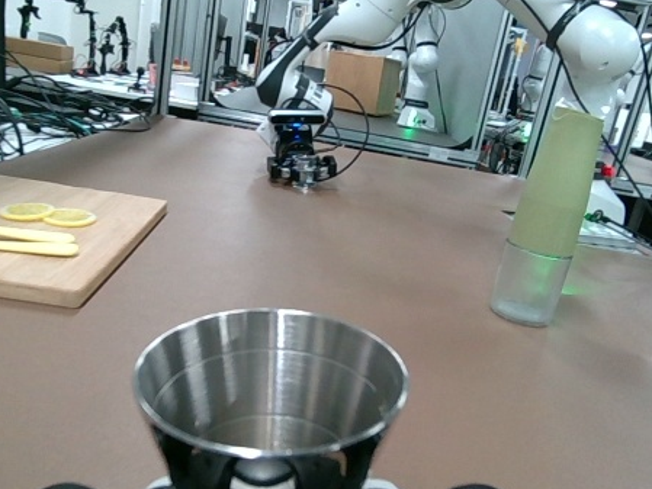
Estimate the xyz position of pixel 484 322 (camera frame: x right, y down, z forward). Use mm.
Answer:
(170, 84, 609)

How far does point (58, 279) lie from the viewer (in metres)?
0.483

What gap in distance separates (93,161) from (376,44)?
58.2 centimetres

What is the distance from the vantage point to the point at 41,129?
121.5cm

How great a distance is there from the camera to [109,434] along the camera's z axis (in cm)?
33.4

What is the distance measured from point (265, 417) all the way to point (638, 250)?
1146 mm

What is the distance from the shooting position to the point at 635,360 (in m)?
0.584

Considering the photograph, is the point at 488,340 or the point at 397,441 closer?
the point at 397,441

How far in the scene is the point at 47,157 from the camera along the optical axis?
37.81 inches

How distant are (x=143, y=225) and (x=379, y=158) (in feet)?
3.588

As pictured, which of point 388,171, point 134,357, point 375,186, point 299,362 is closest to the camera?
point 299,362

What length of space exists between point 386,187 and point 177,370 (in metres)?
1.164

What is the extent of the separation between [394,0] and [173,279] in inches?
28.82

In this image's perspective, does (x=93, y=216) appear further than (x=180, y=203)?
No

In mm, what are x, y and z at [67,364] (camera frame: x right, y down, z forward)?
(-184, 86, 394)

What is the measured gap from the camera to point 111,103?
1.571m

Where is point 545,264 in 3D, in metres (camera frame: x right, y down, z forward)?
(0.234, 0.022, 0.604)

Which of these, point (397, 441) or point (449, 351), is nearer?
point (397, 441)

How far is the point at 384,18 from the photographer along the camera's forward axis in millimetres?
1059

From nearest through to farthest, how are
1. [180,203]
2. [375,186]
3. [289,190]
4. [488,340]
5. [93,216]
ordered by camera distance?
[488,340] < [93,216] < [180,203] < [289,190] < [375,186]

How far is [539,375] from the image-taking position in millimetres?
515

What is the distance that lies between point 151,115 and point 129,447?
4.982 feet

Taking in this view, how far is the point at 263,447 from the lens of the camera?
117 millimetres
